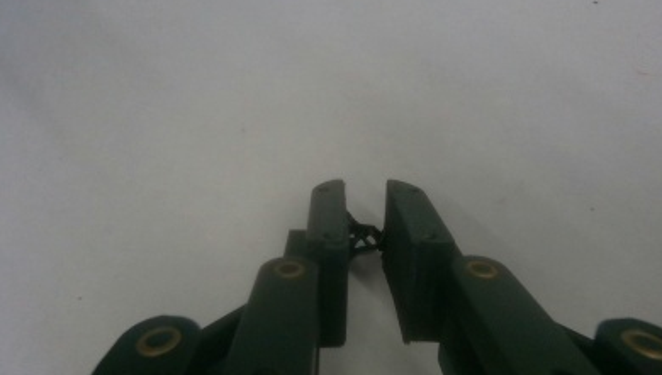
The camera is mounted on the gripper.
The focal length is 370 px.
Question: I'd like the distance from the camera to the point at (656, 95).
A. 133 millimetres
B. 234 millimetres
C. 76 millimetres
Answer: A. 133 millimetres

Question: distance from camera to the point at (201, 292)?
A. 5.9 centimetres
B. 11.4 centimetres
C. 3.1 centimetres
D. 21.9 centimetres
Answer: B. 11.4 centimetres

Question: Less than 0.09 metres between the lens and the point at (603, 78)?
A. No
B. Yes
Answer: A. No

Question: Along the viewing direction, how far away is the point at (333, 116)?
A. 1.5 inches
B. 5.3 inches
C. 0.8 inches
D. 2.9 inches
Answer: B. 5.3 inches

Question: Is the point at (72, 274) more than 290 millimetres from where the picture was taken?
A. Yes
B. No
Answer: B. No

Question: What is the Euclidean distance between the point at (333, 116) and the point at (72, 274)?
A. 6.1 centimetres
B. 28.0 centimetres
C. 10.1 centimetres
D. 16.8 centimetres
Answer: C. 10.1 centimetres

